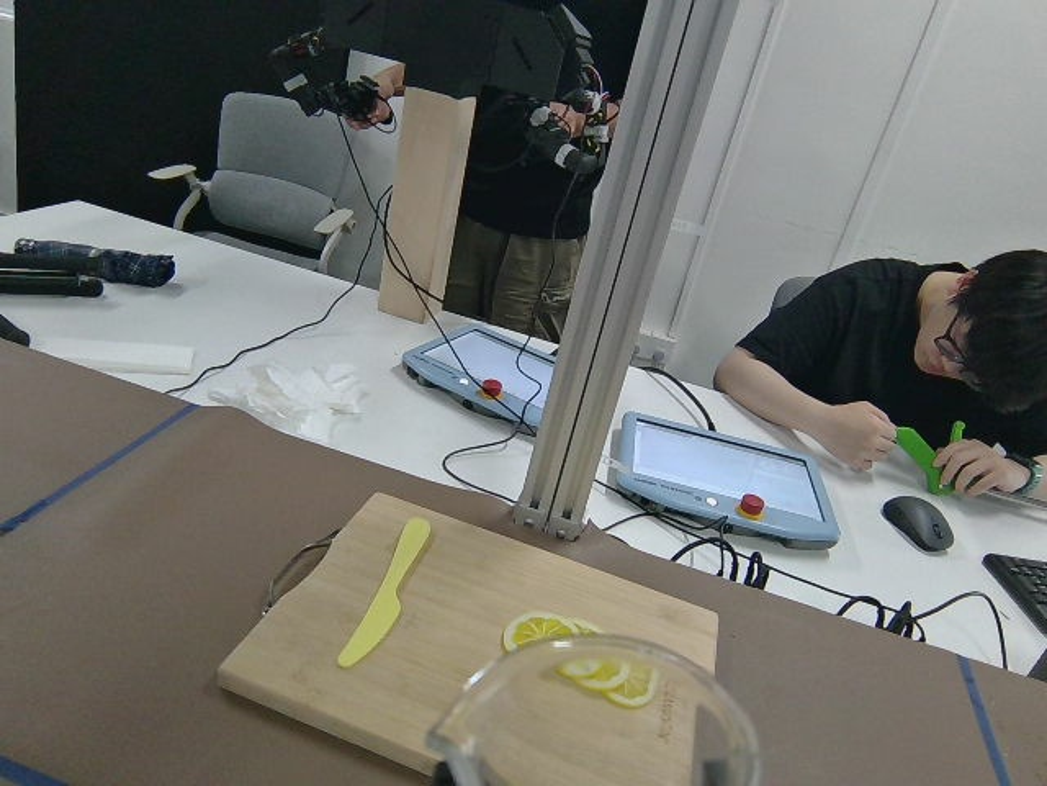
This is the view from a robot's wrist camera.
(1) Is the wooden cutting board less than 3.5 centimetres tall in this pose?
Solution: yes
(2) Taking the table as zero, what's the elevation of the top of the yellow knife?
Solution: roughly 2.7 centimetres
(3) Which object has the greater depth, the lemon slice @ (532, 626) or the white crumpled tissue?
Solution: the white crumpled tissue
